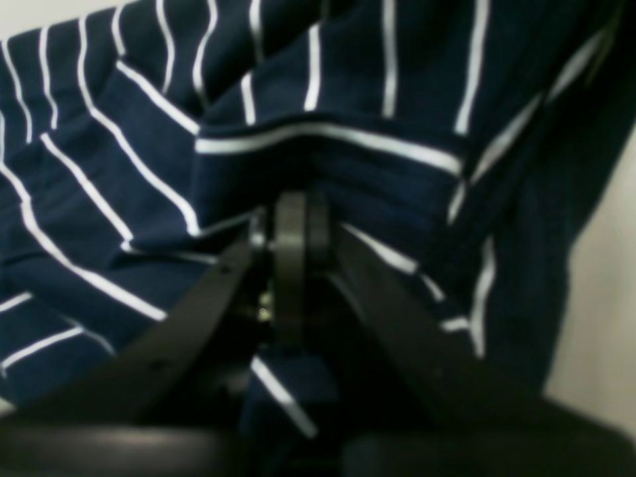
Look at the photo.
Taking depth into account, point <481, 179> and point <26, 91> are 9.9 in apart.
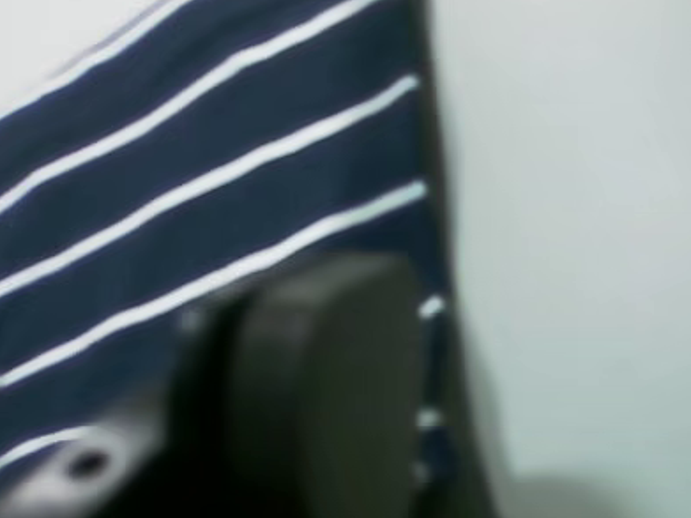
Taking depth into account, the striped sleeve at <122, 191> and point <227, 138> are 1.3 in apart.
